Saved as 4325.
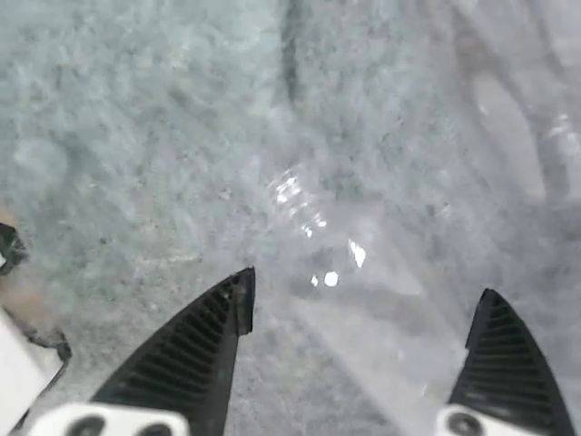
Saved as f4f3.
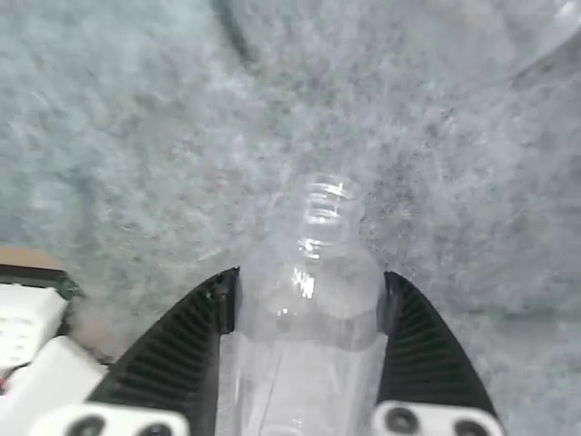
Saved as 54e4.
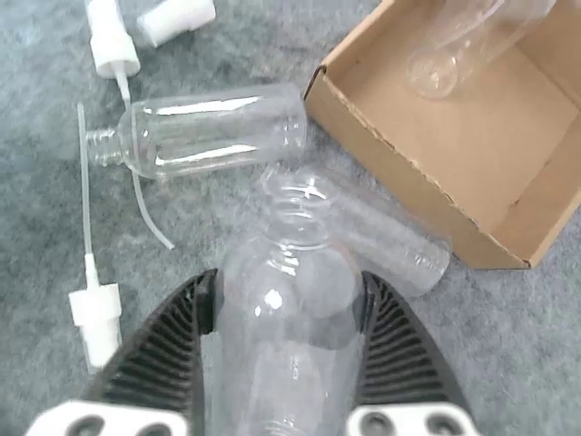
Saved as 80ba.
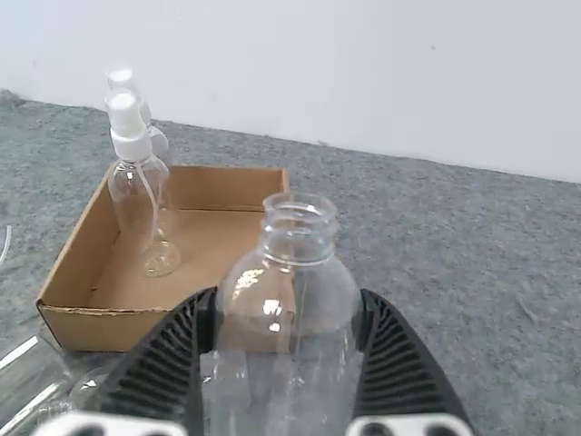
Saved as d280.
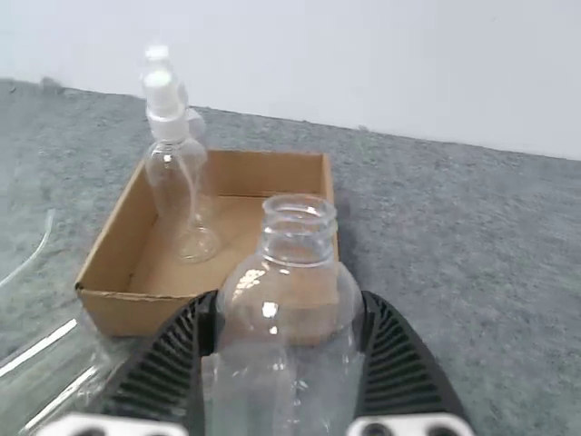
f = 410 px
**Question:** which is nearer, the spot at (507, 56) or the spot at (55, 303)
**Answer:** the spot at (55, 303)

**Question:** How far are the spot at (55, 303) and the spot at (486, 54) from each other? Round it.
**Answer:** 0.44 meters

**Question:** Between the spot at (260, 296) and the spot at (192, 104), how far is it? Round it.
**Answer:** 0.45 meters

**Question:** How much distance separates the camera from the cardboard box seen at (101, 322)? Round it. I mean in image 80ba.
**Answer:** 0.25 meters

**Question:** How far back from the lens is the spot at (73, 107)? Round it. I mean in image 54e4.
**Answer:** 0.24 meters

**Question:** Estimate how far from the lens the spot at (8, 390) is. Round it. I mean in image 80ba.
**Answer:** 0.25 meters

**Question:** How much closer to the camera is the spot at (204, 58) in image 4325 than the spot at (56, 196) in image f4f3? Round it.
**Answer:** 0.03 meters

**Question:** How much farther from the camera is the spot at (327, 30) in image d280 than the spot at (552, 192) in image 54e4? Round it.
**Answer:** 0.16 meters

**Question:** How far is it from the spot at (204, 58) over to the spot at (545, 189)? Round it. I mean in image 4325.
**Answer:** 0.11 meters

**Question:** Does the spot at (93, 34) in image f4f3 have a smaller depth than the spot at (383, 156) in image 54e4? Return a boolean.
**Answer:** true

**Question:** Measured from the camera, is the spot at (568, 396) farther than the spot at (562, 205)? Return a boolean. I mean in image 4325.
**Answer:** true

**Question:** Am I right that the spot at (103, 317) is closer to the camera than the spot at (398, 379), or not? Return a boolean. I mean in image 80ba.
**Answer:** false

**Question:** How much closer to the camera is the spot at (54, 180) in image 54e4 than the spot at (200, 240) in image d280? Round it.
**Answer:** 0.11 meters

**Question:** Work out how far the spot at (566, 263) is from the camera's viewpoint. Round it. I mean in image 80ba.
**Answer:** 0.39 meters

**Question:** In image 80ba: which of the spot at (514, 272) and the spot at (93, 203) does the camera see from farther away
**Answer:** the spot at (514, 272)

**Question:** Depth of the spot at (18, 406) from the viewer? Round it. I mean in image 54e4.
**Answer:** 0.20 meters

